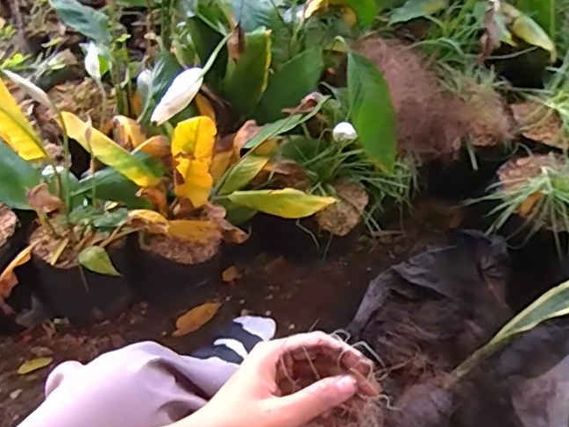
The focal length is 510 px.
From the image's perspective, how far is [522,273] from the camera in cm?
84.4

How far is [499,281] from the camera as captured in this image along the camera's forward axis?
86.8 cm

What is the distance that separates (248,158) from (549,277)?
0.51 m

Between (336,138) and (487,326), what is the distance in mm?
424

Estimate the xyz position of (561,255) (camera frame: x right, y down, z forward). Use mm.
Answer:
(430, 66, 790)

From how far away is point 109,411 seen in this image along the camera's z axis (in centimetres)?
37.8

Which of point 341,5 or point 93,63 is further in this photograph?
point 341,5

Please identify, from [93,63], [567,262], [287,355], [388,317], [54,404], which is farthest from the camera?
[388,317]

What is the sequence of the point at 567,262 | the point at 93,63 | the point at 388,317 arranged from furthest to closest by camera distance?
the point at 388,317 > the point at 567,262 > the point at 93,63

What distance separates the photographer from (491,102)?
888 mm

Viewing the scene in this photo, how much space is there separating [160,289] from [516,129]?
68.1 centimetres

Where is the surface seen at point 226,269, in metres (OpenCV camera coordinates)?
(-0.105, 0.102, 0.921)

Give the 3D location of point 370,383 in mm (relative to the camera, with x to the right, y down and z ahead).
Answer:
(57, 114, 336)

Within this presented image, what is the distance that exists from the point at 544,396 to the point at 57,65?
111.6 centimetres

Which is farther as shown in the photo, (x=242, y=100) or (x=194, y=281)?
(x=194, y=281)

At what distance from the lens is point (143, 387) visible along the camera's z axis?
390 millimetres

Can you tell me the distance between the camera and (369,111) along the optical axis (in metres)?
0.73

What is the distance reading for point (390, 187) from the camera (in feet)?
2.75

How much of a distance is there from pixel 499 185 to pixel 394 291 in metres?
0.24

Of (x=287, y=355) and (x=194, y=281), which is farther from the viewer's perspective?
(x=194, y=281)

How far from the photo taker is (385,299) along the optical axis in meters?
0.87

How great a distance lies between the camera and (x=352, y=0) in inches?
34.46

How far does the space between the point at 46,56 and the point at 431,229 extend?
0.89m
